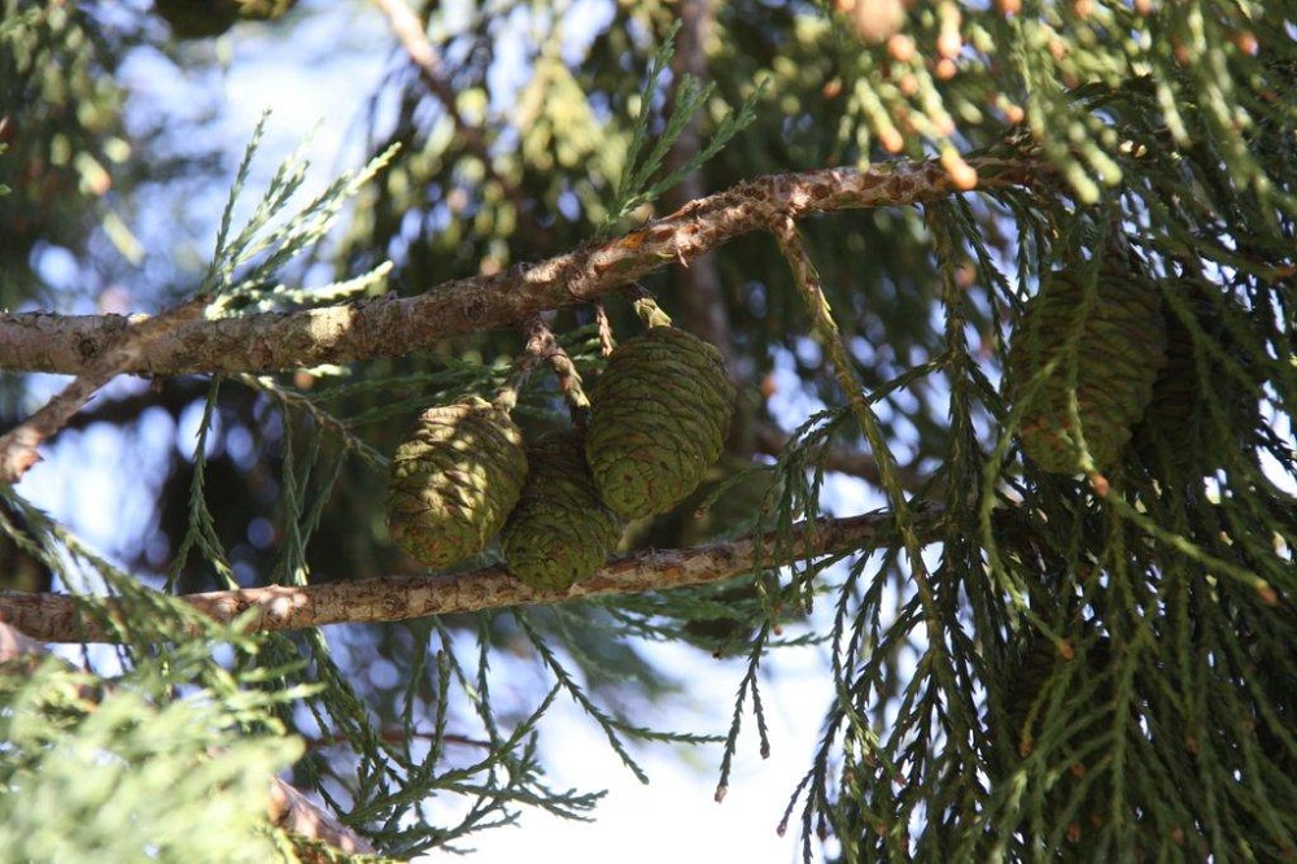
In camera coordinates, the cluster of pine cones at pixel (x=564, y=468) has a depth of sixty-six centimetres.
In this image, the depth of point (x=1106, y=401) is roughly sixty-one centimetres.
The estimated depth of the green pine cone at pixel (x=1095, y=363) from the camera is sixty-two centimetres.
The camera is separated from point (x=1288, y=644) by sixty-three centimetres.
Measured point to point, the green pine cone at pixel (x=1095, y=363) and the cluster of pine cones at pixel (x=564, y=468) are sixteen centimetres apart.
Along the camera's viewing axis, point (x=697, y=422) is sixty-five centimetres out.
The photo places point (x=339, y=322) at a depth of sixty-eight centimetres.
